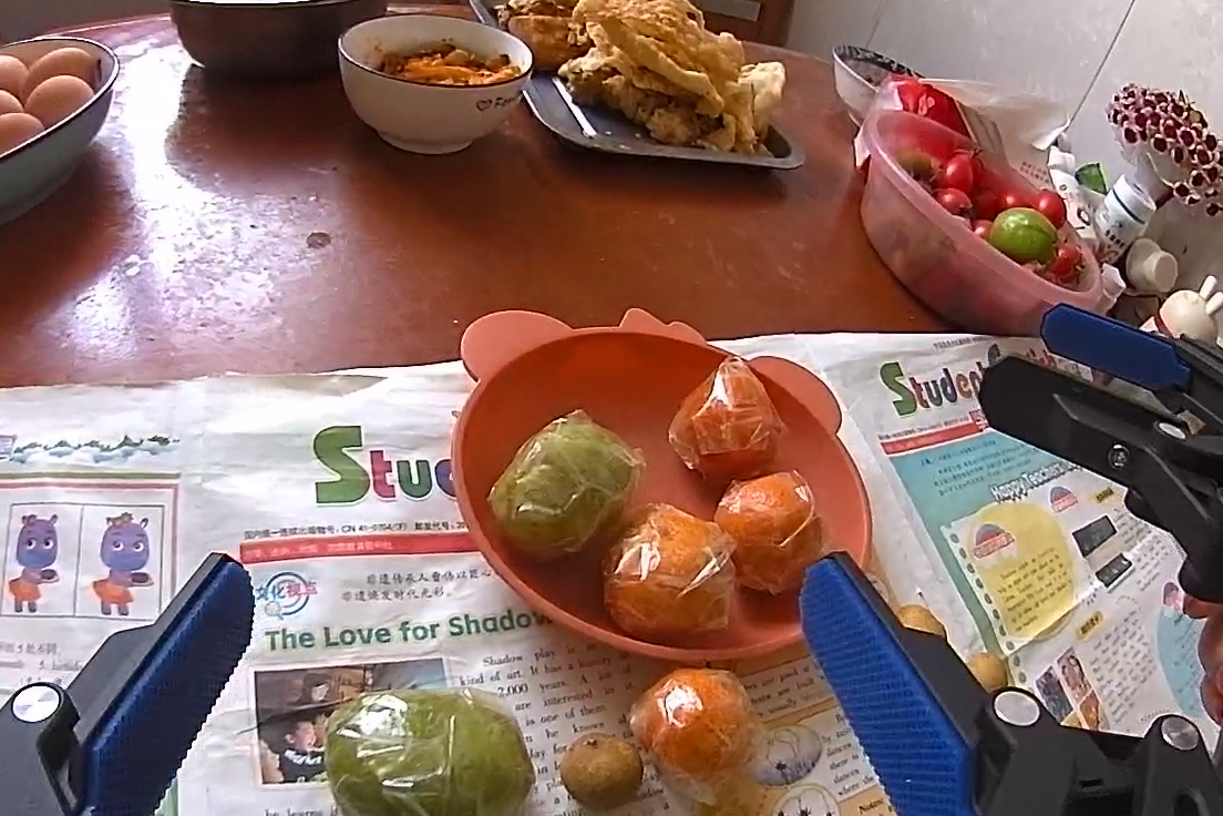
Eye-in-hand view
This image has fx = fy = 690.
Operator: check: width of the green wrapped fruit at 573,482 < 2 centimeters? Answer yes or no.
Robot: no
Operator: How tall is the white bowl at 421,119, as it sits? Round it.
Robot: 5 centimeters
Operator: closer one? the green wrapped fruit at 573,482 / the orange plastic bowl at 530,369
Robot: the green wrapped fruit
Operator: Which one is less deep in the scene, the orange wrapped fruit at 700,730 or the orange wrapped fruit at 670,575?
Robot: the orange wrapped fruit at 700,730
